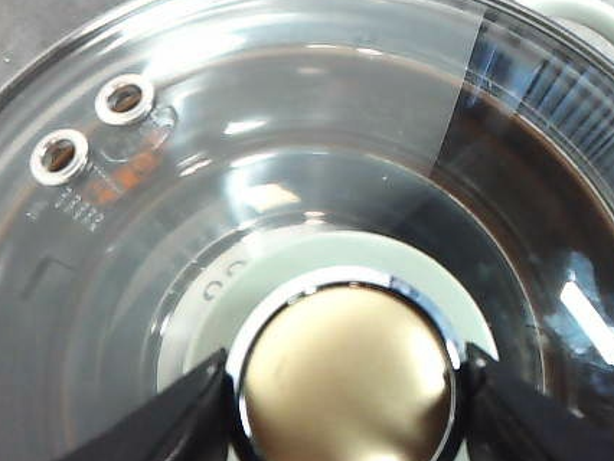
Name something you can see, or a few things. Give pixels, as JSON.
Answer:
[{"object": "glass lid", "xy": [309, 177]}]

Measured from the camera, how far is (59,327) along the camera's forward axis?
0.582 ft

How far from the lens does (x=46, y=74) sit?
0.17 metres

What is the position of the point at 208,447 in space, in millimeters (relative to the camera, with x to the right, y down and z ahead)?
(-16, 35, 106)

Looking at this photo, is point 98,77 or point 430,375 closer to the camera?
point 430,375

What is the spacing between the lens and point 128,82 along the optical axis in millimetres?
172

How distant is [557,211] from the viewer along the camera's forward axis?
0.18m

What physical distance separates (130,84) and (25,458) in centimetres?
9.8

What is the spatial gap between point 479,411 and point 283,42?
0.11m

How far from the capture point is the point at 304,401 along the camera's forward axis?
11.0 centimetres

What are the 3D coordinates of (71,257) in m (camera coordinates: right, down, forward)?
(-0.062, 0.007, 0.177)

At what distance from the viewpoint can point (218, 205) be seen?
0.19 m

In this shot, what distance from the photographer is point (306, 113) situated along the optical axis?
0.19 m

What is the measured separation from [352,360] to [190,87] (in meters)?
0.10

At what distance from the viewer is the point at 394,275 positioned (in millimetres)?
115

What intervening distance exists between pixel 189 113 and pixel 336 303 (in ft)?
0.29

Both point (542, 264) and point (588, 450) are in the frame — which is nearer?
point (588, 450)

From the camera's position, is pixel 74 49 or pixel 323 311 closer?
pixel 323 311
